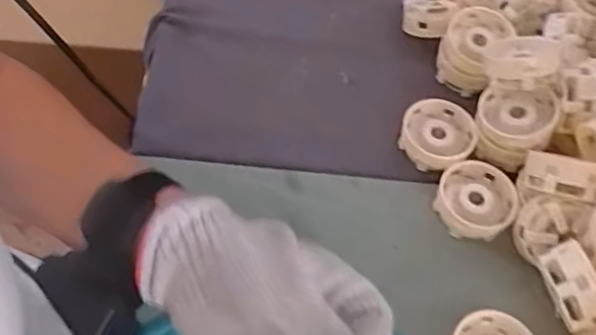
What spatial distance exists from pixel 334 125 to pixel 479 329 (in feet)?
0.77

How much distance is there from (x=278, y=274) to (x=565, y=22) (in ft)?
1.51

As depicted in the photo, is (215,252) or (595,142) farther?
(595,142)

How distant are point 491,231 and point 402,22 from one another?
258mm

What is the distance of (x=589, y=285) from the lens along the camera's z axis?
1.450 feet

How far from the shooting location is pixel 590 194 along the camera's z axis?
0.49 metres

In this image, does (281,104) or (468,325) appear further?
(281,104)

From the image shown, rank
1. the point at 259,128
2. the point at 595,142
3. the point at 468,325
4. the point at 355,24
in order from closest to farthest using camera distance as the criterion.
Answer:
1. the point at 468,325
2. the point at 595,142
3. the point at 259,128
4. the point at 355,24

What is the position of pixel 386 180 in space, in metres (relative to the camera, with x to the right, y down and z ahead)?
(0.083, 0.012, 0.573)

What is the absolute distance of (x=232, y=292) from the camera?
0.30 m

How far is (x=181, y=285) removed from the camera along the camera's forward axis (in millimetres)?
318

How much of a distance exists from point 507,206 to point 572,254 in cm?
8.6

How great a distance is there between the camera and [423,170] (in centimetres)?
57.3

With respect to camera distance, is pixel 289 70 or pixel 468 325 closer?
pixel 468 325

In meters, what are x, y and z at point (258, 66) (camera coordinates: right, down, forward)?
(-0.041, -0.105, 0.636)

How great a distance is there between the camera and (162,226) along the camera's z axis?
31.9 cm

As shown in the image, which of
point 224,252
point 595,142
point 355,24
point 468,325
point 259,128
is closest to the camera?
point 224,252

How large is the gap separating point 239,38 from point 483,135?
0.880 feet

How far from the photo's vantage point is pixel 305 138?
59.5cm

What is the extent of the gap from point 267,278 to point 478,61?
38.5 cm

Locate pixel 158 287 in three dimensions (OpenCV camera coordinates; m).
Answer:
(-0.075, 0.065, 0.331)

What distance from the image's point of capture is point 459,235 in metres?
0.53

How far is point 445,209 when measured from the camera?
21.13 inches
